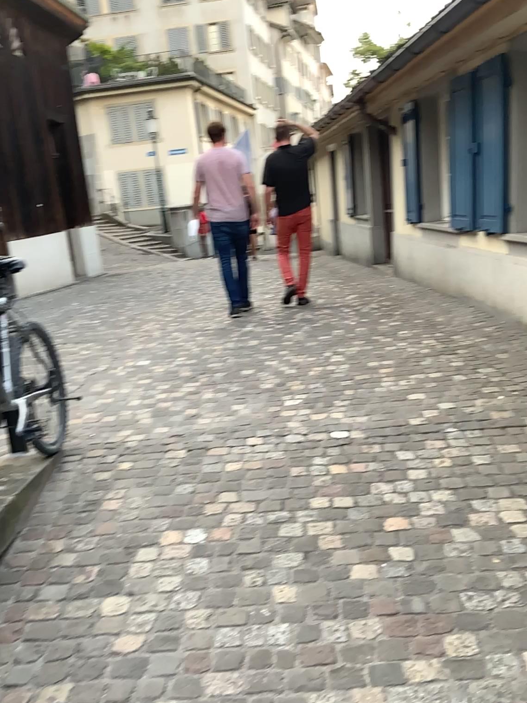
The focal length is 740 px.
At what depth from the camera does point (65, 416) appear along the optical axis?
343cm

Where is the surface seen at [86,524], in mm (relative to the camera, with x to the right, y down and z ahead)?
(-710, 694, 2970)

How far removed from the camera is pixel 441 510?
9.24 feet

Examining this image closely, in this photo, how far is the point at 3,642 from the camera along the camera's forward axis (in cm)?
228

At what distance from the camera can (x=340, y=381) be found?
4.53m

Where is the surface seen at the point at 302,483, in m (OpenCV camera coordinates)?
(0.17, 0.56, 3.15)

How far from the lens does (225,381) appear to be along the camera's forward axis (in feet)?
15.6

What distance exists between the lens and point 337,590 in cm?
238

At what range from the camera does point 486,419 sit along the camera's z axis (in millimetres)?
3658

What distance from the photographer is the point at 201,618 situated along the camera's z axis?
230 cm

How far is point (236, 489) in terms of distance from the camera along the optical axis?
124 inches

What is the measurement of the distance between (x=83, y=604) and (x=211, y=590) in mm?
426

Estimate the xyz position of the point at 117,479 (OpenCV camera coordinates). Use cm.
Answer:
(-66, 58, 338)

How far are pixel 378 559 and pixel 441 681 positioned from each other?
62 cm

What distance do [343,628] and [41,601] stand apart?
1.03m
